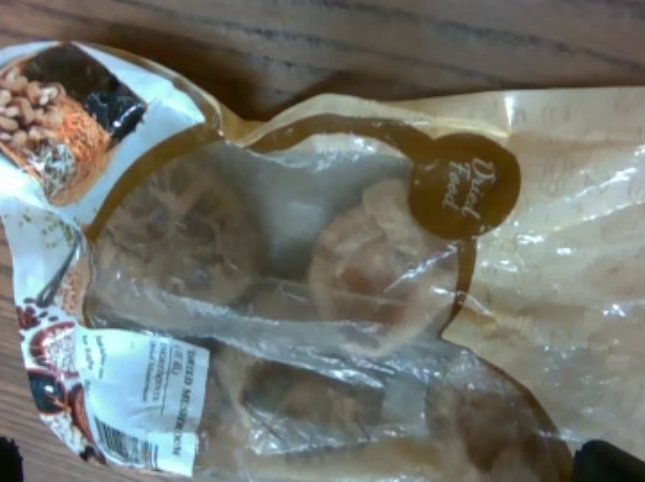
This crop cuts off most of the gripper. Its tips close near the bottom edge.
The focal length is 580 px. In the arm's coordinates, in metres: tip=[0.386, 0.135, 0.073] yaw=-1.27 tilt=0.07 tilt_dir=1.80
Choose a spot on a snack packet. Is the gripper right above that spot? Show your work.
Snack packet: pixel (365, 297)
Spot straight below the gripper: (310, 316)
Offset right in the picture ≈ 0.013 m
Offset up in the picture ≈ 0.007 m
Picture right, in the arm's axes = (cos(yaw), sin(yaw)) = (cos(-1.27), sin(-1.27)) = (0.296, -0.955)
Picture up, in the arm's axes = (-sin(yaw), cos(yaw)) = (0.955, 0.296)
Move = offset right × picture right + offset up × picture up = 0.013 × (0.296, -0.955) + 0.007 × (0.955, 0.296) = (0.011, -0.010) m
New position = tip + move = (0.386, 0.135) + (0.011, -0.010) = (0.397, 0.125) m
Length of the move = √(0.011² + (-0.010)²) = 0.015 m
Lined up (within 0.02 m)? 0.015 < 0.02, so yes
